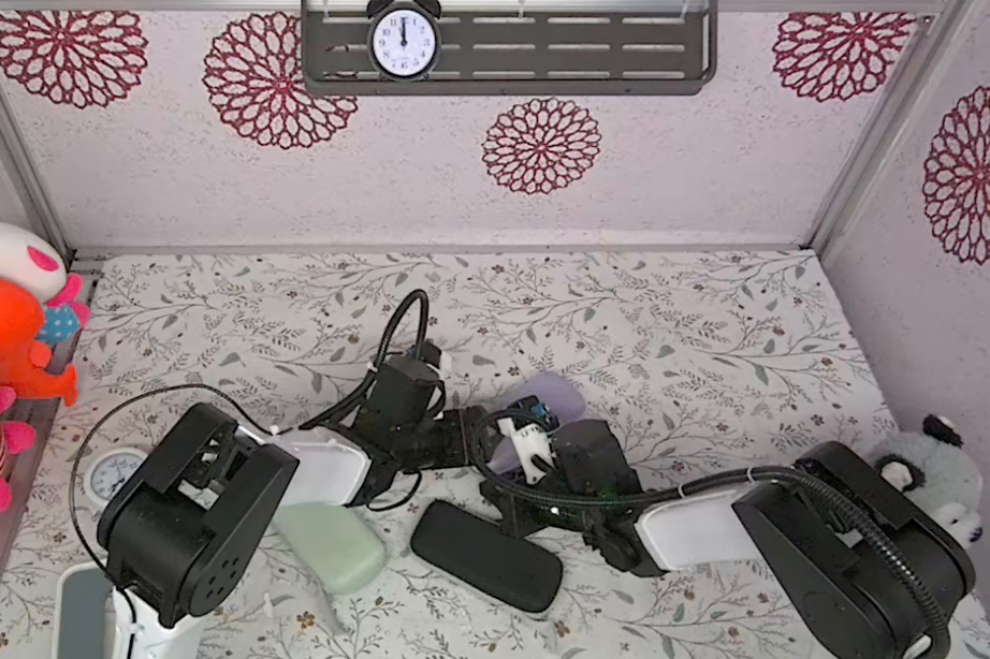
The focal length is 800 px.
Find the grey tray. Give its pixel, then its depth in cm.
(81, 603), 84.2 cm
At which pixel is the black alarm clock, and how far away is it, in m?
(405, 43), 0.920 m
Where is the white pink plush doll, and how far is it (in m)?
(0, 250), 0.961 m
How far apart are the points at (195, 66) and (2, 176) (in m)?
0.331
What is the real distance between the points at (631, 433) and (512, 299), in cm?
26.7
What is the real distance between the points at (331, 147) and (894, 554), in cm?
88.0
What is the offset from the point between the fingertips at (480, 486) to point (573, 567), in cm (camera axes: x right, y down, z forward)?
10.3, 8.2, -5.4
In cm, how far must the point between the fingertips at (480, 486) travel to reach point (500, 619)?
16.0
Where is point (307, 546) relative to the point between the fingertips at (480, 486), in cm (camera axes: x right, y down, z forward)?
-20.3, 5.6, -6.5
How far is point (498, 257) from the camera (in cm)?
124.0
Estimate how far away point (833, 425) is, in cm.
104.2
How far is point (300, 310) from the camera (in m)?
1.172
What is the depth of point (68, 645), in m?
0.817
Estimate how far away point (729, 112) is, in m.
1.108
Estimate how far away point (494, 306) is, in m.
1.173
